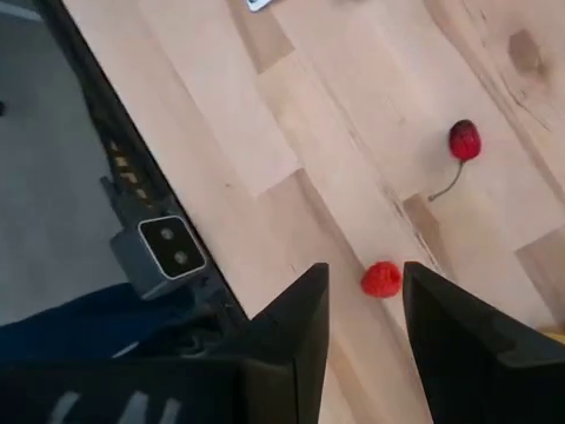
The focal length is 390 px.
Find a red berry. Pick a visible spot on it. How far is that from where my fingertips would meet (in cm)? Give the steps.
Where the fingertips would meet: at (369, 279), depth ≈ 10.9 cm
Red berry: at (380, 279), depth ≈ 24.0 cm
Forward = object depth - fingertip depth = 24.0 - 10.9 = 13.1 cm
Right of the fingertips ≈ 2.0 cm
Down from the fingertips ≈ 2.3 cm
Total distance = √(forward² + right² + down²) = √(13.1² + 2.0² + 2.3²) = 13.4 cm
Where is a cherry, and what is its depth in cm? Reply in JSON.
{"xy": [464, 140], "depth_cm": 22.6}
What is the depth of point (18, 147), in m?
1.430
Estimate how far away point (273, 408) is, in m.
0.048
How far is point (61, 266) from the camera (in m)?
1.435
